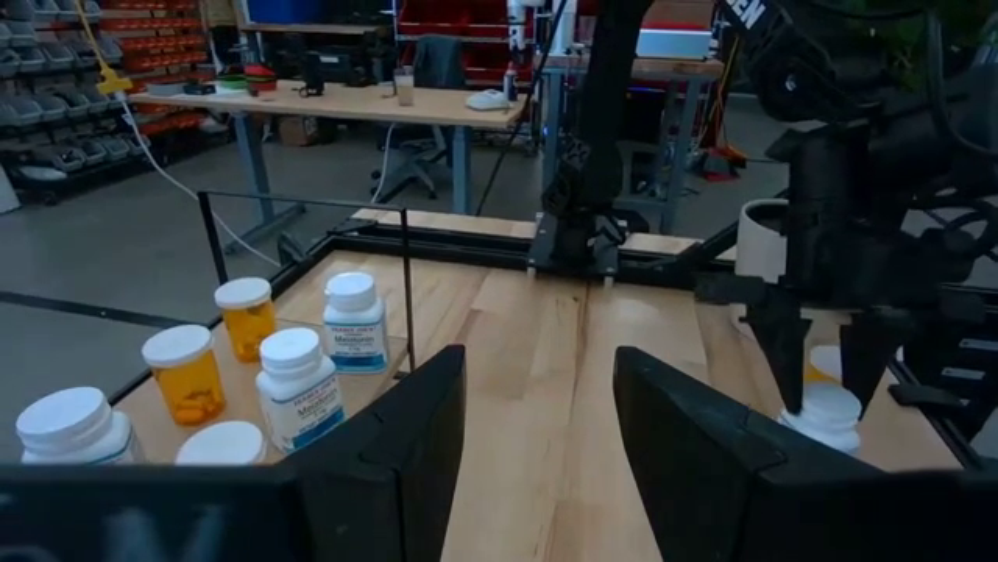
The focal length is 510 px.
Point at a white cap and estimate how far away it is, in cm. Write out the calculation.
Location: (226, 444)
Endpoints: (184, 443), (264, 443)
Size in pixels = 264 − 184 = 80 px
Physical size ≈ 4.6 cm
Depth = focal length × physical size / size in pixels = 510 × 4.6 / 80 = 29.3 cm
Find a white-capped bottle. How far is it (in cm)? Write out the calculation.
Location: (354, 305)
Endpoints: (351, 272), (359, 371)
Size in pixels = √((359 − 351)² + (371 − 272)²) = 99 px
Physical size ≈ 8.8 cm
Depth = focal length × physical size / size in pixels = 510 × 8.8 / 99 = 45.3 cm
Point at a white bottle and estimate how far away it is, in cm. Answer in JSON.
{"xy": [297, 380], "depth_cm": 34.4}
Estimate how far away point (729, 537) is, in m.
0.065
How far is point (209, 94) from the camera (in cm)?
244.6
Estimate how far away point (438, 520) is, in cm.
7.9
